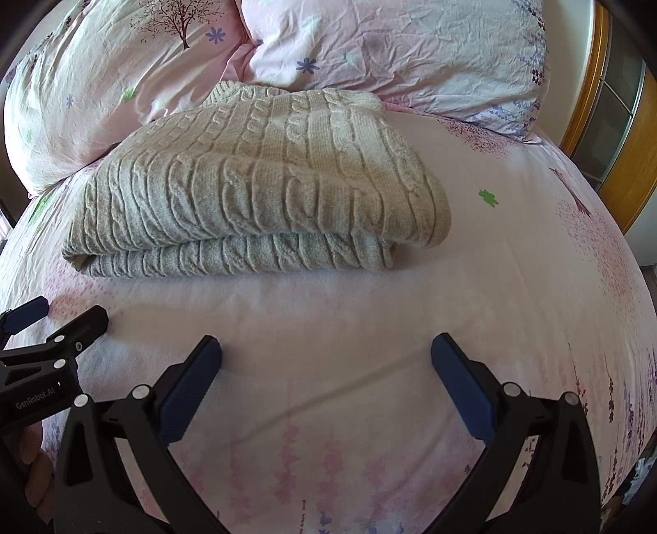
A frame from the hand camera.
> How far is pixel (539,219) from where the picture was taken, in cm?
Approx. 17.5cm
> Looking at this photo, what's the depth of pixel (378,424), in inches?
Approx. 3.6in
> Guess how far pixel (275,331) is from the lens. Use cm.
Approx. 11.6cm
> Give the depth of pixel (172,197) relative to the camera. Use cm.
Approx. 9.4cm
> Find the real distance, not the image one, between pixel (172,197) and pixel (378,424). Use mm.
Approx. 134mm
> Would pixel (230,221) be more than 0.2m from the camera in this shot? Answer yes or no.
No
